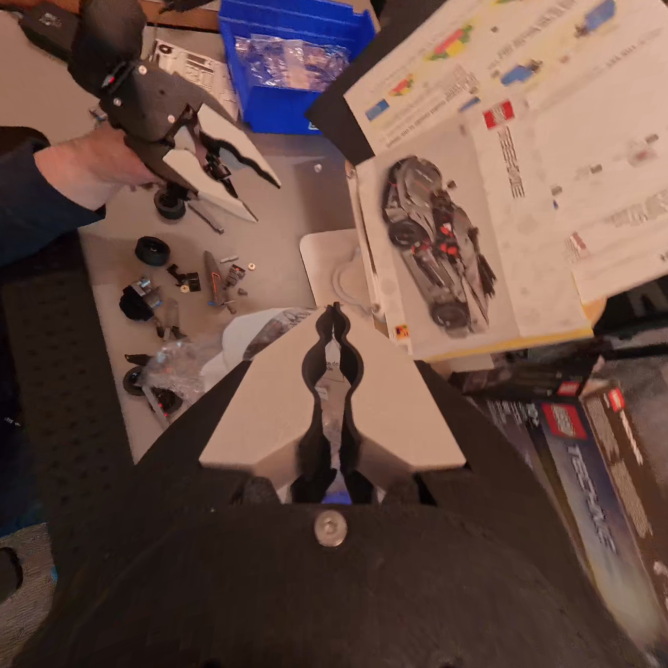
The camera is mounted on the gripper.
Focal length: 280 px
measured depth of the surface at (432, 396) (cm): 8.2
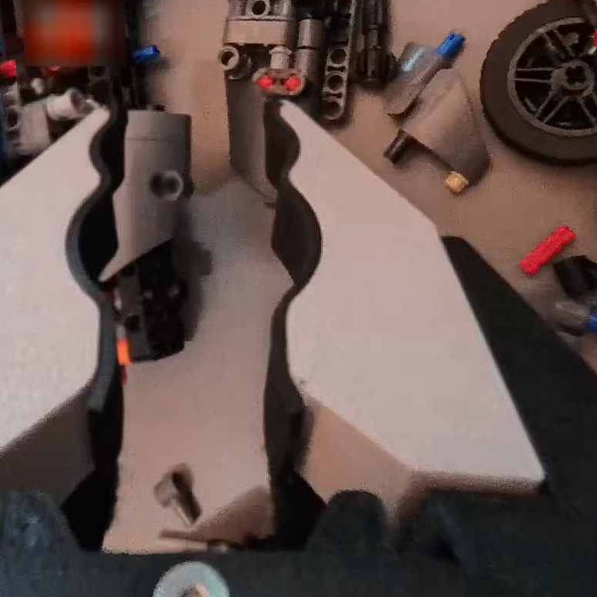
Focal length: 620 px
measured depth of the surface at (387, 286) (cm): 8.9
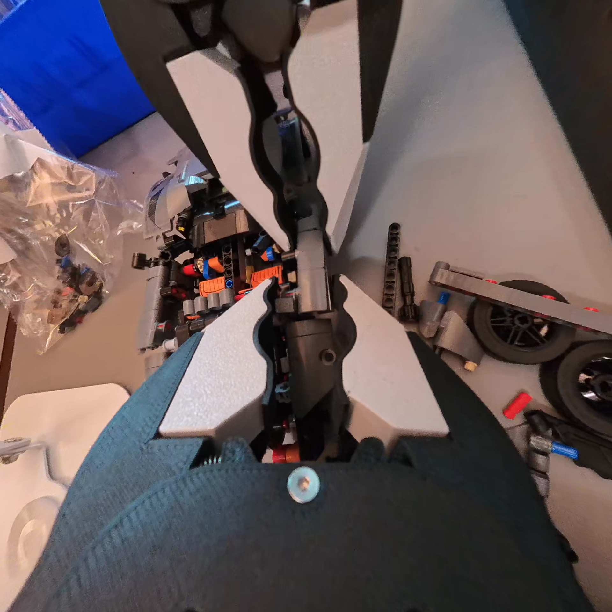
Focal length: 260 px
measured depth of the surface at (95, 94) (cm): 25.0
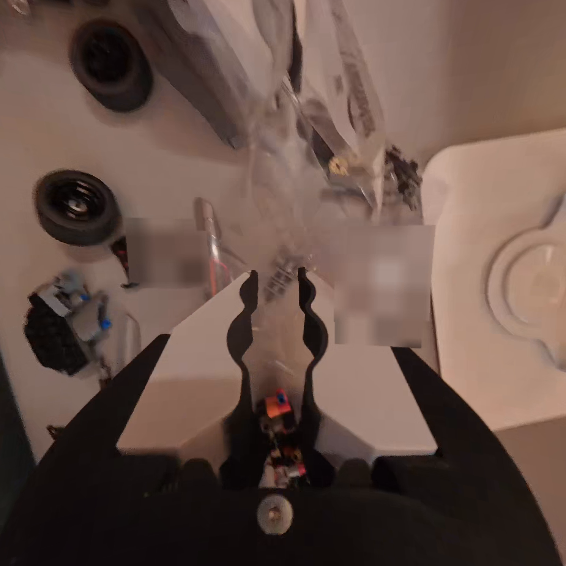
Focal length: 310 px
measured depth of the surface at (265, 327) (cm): 23.4
